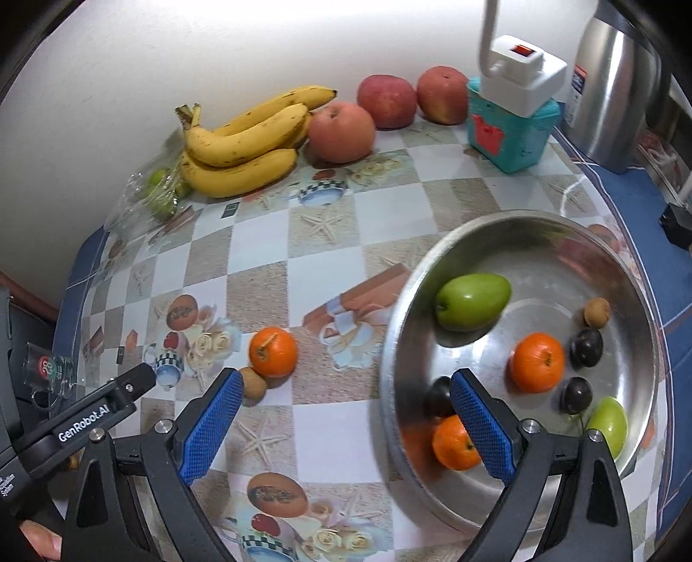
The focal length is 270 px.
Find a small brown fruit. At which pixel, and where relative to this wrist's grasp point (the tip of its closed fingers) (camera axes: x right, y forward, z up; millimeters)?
(254, 383), offset (-67, 48, -26)

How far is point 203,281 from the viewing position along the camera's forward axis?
251 mm

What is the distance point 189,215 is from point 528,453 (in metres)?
0.403

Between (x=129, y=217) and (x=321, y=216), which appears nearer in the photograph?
(x=321, y=216)

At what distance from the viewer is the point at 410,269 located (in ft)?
0.670

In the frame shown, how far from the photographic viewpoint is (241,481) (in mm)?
168

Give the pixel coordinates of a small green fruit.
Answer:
(610, 421)

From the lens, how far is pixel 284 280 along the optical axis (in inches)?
8.87

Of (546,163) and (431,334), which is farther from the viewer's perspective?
(546,163)

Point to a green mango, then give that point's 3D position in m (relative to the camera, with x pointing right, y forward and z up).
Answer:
[472,301], at (0.079, 0.152, -0.002)

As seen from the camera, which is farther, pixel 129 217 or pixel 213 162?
pixel 129 217

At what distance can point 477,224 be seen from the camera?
16.8cm

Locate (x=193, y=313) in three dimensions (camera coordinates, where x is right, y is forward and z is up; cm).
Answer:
(-15.5, 24.2, -1.6)

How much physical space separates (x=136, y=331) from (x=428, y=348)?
333 millimetres

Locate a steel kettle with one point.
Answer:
(614,81)

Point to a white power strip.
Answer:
(520, 88)

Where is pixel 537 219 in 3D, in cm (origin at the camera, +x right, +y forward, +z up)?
(14.9, 15.9, 6.0)

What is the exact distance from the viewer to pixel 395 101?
23.8cm

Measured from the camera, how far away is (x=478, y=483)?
0.131 meters

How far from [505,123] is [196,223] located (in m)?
0.363

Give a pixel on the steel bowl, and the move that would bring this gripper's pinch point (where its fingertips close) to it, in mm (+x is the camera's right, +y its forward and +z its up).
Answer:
[432,268], offset (57, 38, 55)

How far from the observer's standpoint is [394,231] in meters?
0.219

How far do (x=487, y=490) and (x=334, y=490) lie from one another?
109 mm
